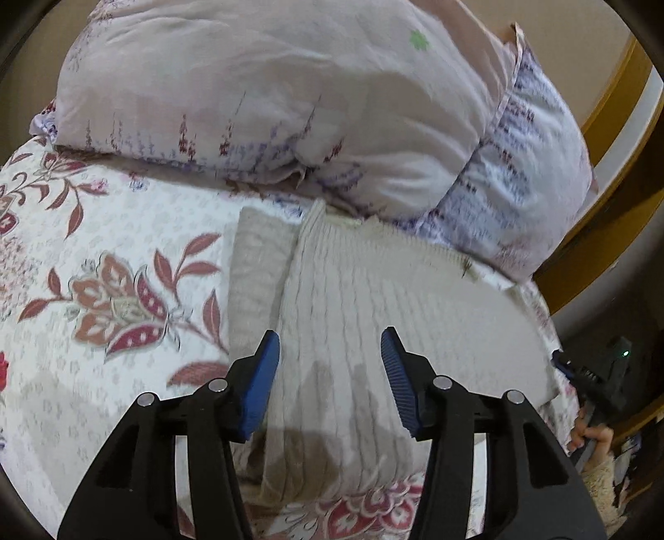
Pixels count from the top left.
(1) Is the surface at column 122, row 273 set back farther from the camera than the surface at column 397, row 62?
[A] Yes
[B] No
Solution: [B] No
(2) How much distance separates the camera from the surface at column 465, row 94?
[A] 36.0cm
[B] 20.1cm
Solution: [B] 20.1cm
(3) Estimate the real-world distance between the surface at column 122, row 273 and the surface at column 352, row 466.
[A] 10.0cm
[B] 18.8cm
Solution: [B] 18.8cm
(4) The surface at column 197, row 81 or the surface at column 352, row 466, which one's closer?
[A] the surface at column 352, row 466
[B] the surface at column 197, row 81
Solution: [A] the surface at column 352, row 466
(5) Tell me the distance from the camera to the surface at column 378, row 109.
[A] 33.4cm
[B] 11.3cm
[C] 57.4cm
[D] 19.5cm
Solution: [D] 19.5cm
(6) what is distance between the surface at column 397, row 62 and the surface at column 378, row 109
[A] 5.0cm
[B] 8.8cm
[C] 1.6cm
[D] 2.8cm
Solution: [A] 5.0cm
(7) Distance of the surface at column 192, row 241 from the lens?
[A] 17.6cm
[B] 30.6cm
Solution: [A] 17.6cm
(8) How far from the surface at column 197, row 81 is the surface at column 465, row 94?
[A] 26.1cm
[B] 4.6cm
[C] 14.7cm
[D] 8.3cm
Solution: [A] 26.1cm
